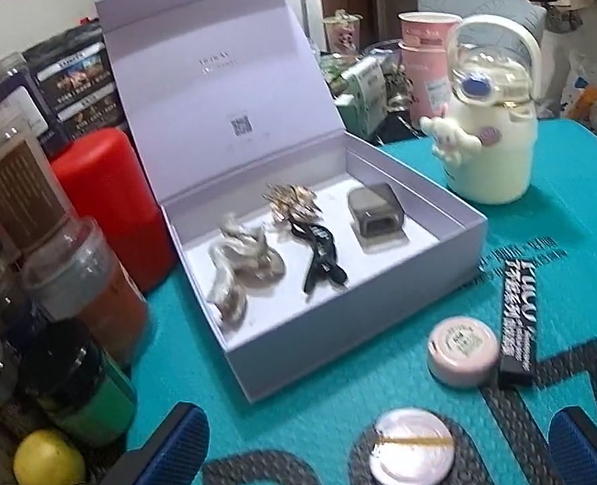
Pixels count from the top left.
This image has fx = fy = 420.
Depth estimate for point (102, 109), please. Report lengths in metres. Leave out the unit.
0.411
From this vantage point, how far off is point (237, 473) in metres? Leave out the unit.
0.235
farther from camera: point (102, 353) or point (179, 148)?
point (179, 148)
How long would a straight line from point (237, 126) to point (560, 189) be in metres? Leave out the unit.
0.371
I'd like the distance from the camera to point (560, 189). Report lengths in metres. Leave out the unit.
0.406
